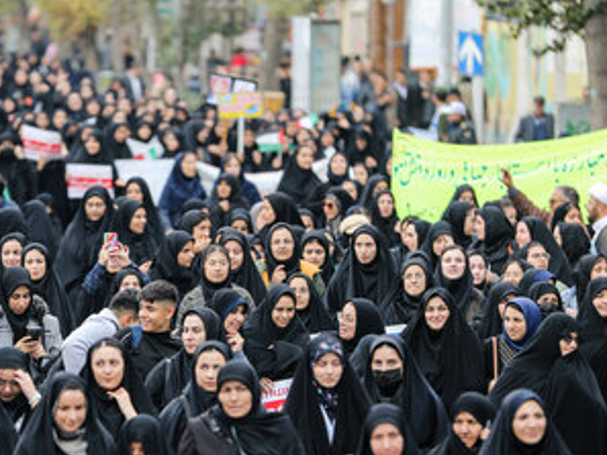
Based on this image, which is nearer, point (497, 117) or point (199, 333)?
point (199, 333)

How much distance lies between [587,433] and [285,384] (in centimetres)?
132

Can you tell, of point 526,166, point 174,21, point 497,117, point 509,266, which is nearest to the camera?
point 509,266

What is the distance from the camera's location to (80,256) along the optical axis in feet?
43.2

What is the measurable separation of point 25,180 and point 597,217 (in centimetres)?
542

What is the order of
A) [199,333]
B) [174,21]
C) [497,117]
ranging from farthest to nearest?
1. [174,21]
2. [497,117]
3. [199,333]

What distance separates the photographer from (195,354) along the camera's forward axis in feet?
28.0

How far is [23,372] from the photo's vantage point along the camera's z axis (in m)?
7.93

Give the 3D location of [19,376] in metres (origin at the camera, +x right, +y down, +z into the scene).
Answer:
(-1.09, 0.57, 7.92)

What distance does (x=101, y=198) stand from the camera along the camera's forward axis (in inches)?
519

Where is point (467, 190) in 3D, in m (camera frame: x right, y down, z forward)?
(1.12, -0.25, 14.33)

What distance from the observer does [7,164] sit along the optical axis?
1752 cm

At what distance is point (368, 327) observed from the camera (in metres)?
9.54

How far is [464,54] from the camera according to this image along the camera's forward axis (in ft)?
73.7

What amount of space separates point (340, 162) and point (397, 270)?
4.67 meters

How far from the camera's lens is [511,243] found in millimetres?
12837

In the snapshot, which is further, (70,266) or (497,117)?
(497,117)

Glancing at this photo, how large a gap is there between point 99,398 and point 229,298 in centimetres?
237

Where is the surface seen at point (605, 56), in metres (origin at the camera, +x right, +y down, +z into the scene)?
(2.73, -1.55, 18.99)

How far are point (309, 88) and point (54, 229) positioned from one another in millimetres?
12853

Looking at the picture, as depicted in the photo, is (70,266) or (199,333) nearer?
(199,333)

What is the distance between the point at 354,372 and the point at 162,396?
1036mm

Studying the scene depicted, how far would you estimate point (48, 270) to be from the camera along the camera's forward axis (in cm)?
1100
